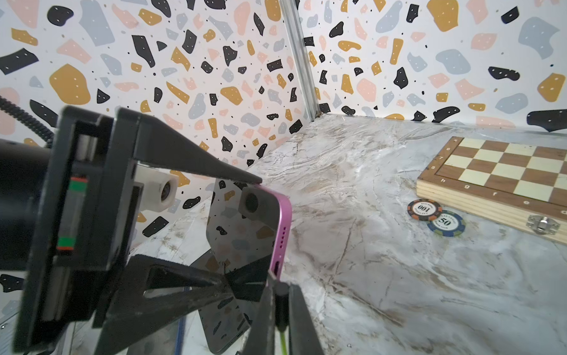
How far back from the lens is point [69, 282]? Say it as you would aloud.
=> Four inches.
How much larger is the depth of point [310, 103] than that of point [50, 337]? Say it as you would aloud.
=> Twenty-four inches.
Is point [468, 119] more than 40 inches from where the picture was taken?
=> No.
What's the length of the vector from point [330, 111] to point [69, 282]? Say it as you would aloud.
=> Twenty-eight inches.
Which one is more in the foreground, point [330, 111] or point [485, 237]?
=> Point [485, 237].
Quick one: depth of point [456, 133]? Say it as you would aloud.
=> Sixteen inches.
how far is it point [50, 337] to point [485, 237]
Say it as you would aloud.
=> Fourteen inches.
